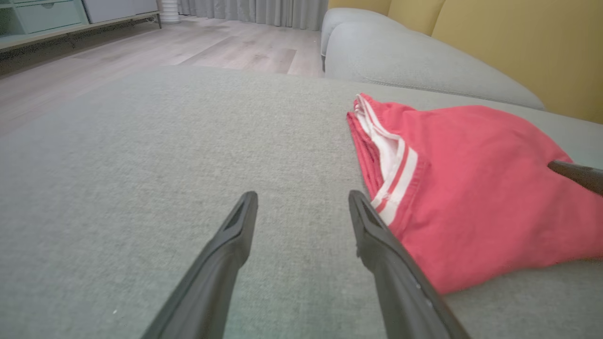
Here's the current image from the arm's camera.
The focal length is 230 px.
Q1. Which is farther away in this picture, the spot at pixel (314, 160) or the spot at pixel (226, 100)?
A1. The spot at pixel (226, 100).

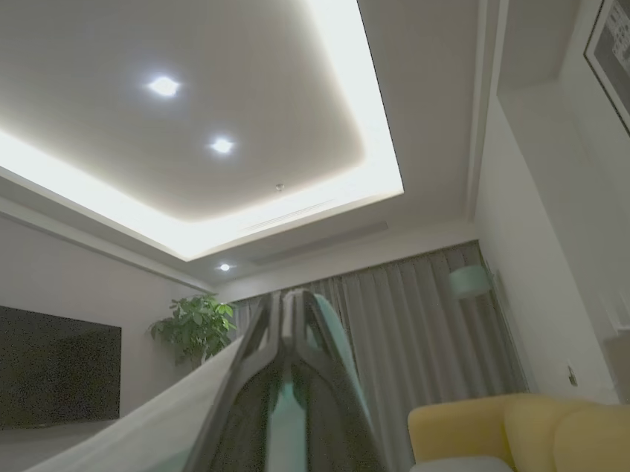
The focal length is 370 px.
Q2. Which is farther away in this picture, the spot at pixel (90, 370) or the spot at pixel (375, 247)?
A2. The spot at pixel (375, 247).

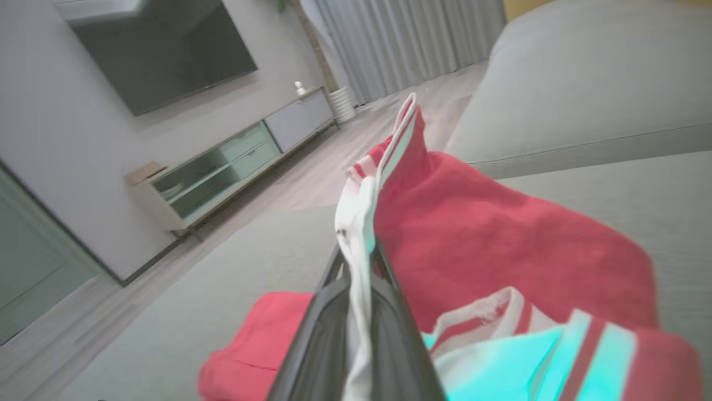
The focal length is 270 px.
Q3. Which is farther away in this picture, the spot at pixel (93, 23) or the spot at pixel (161, 61)?
A3. The spot at pixel (161, 61).

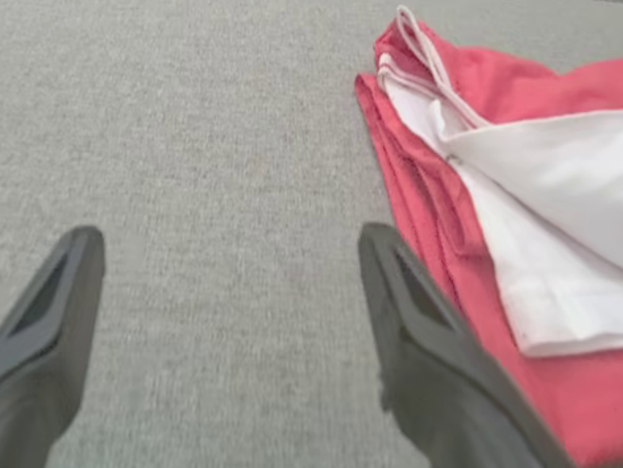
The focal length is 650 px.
Q4. Which is farther away in this picture, the spot at pixel (580, 8) or the spot at pixel (107, 21)?
A4. The spot at pixel (580, 8).

